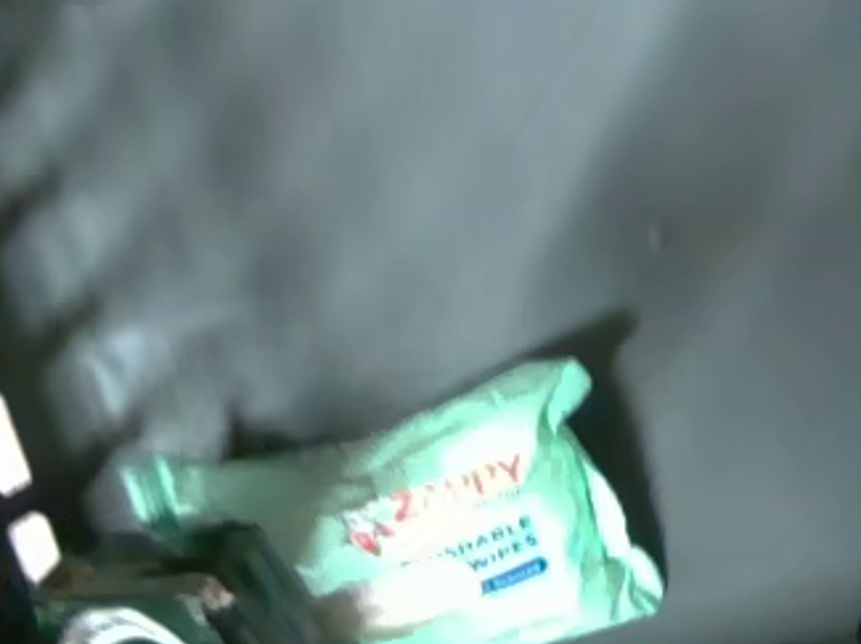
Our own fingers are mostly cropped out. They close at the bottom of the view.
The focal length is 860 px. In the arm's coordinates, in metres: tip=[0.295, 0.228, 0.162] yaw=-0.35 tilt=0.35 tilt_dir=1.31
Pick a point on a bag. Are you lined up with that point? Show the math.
Bag: pixel (443, 523)
Spot straight below the gripper: (453, 388)
Gap right in the image ≈ -0.002 m
Gap up in the image ≈ -0.027 m
Image right, in the arm's axes = (cos(yaw), sin(yaw)) = (cos(-0.35), sin(-0.35)) = (0.939, -0.343)
Image up, in the arm's axes = (-sin(yaw), cos(yaw)) = (0.343, 0.939)
Move = gap right × image right + gap up × image up = -0.002 × (0.939, -0.343) + (-0.027) × (0.343, 0.939) = (-0.011, -0.025) m
Goal = tip + move = (0.295, 0.228) + (-0.011, -0.025) = (0.284, 0.203) m
Length of the move = √((-0.011)² + (-0.025)²) = 0.027 m
Lined up (within 0.02 m)? 0.027 ≥ 0.02, so no
